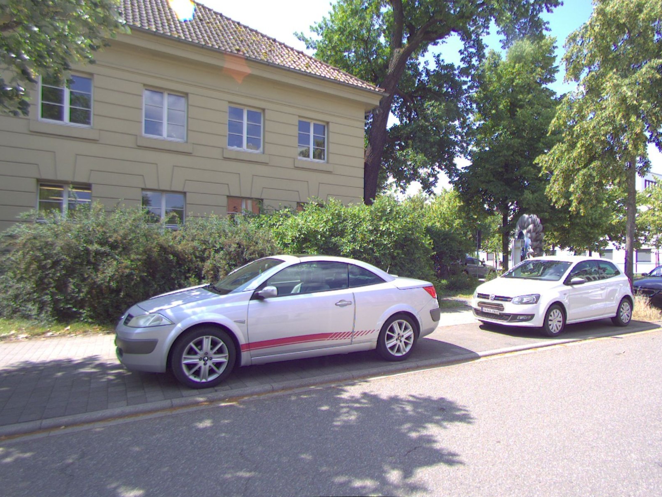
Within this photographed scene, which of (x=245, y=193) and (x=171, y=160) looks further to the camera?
(x=245, y=193)

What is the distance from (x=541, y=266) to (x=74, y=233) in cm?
997

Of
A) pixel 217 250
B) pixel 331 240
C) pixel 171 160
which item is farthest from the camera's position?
pixel 171 160

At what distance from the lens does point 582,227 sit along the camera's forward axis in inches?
718

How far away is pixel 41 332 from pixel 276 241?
5030 mm

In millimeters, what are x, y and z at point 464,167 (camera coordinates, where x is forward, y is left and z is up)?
(24351, -8130, 4769)

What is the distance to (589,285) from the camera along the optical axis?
7.83m

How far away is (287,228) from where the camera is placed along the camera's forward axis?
10.6 metres

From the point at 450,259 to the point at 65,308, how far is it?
13.7 m

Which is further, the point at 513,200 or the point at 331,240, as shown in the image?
the point at 513,200

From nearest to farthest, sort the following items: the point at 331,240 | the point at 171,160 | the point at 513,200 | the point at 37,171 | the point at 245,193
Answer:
1. the point at 331,240
2. the point at 37,171
3. the point at 171,160
4. the point at 245,193
5. the point at 513,200

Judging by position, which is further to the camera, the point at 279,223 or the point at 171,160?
the point at 171,160

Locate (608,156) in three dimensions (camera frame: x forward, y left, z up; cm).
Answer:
(1069, -761, 242)

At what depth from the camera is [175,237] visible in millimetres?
9545

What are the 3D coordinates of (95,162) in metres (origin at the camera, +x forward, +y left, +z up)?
(12.57, 6.94, 2.45)

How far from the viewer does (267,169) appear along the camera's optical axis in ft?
49.1

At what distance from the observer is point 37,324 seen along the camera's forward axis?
7358mm

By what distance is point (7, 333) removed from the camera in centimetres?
688

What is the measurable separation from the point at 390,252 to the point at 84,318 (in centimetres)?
669

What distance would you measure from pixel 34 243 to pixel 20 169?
5293 millimetres

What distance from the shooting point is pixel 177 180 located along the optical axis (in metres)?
13.6

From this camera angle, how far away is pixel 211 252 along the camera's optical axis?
922cm

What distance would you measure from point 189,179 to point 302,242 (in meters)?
5.38
